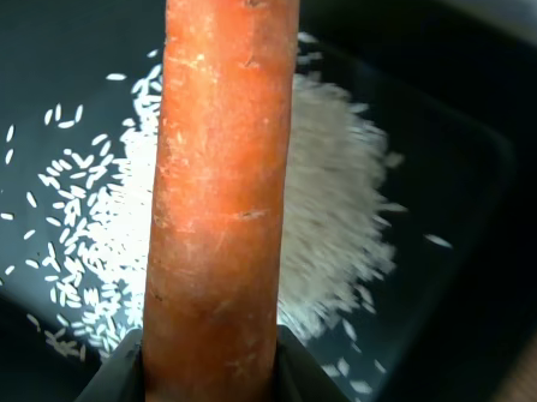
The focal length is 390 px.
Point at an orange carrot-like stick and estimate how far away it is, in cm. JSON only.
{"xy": [231, 30], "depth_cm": 6.9}
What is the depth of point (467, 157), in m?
0.147
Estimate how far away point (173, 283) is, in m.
0.073
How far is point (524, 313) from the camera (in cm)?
12.3
